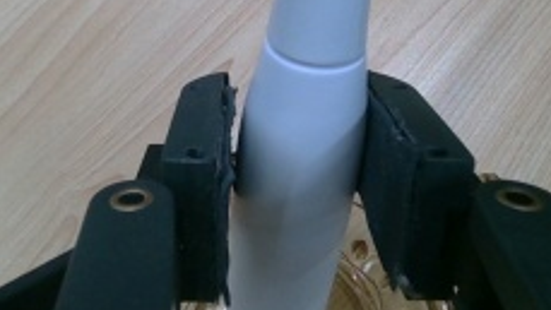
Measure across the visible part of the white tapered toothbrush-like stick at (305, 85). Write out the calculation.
Actual size ≈ 2.0 cm
Edges: (252, 79), (367, 93)
Size in the image = √((367 - 252)² + (93 - 79)²) = 116 px
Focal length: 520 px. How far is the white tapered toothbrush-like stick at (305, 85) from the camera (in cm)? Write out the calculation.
Distance from the camera = focal length · actual size / size in the image = 520 · 2.0 / 116 = 9.0 cm
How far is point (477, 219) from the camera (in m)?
0.068
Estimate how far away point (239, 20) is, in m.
0.254
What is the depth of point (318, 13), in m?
0.082
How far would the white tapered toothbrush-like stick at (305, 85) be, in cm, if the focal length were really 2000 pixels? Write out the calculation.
Distance from the camera = focal length · actual size / size in the image = 2000 · 2.0 / 116 = 34.5 cm
